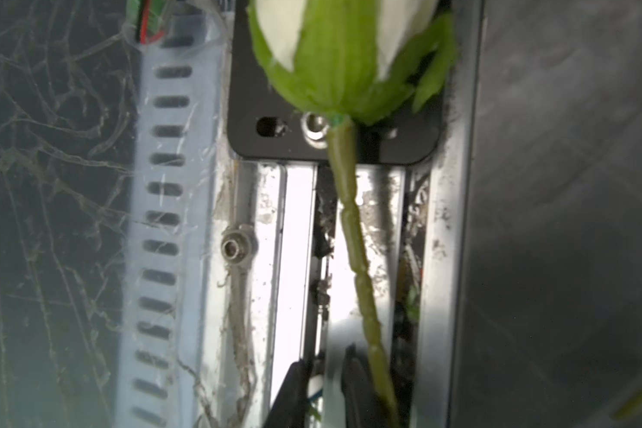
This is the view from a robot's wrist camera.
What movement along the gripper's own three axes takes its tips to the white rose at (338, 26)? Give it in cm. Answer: right by 0.4 centimetres, up by 9.2 centimetres, forward by 0.4 centimetres
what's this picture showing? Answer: A wrist-camera view of a white flower with green sepals and a long green stem above a metal rail, with a slotted plastic strip to the left and dark gripper tips at the bottom.
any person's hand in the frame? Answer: No, no hand visible
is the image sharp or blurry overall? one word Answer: Blurry
